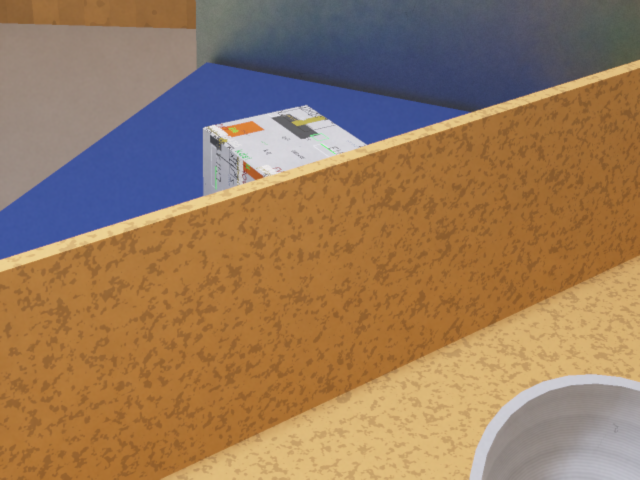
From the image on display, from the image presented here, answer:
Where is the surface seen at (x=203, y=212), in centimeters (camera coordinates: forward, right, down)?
(40.8, -4.2, -1.0)

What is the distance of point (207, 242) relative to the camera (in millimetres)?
415

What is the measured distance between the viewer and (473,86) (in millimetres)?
793

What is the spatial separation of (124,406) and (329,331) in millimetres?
99

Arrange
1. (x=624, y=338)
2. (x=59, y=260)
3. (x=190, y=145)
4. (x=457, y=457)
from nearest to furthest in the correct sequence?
(x=59, y=260)
(x=457, y=457)
(x=624, y=338)
(x=190, y=145)

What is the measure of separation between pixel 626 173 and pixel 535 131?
8.9 centimetres

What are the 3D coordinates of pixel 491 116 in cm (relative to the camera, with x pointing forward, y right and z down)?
(49.0, 7.4, -5.3)

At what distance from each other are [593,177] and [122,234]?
269mm

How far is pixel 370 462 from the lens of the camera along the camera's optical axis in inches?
18.37

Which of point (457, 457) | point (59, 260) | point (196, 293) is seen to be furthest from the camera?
point (457, 457)

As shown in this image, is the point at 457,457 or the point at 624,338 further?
the point at 624,338

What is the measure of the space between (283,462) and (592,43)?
40.9 cm

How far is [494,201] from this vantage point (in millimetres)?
517

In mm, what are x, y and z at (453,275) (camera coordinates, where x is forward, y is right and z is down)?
(521, 61, 16)

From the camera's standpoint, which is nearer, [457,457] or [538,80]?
[457,457]

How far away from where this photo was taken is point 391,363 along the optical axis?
0.519 m

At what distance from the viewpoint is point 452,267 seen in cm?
51.8

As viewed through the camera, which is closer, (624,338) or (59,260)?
(59,260)

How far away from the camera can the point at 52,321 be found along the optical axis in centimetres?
38.5

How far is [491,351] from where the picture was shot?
21.22 inches

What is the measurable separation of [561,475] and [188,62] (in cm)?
307.6

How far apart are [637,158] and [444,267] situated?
5.37 inches

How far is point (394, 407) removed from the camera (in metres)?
0.499
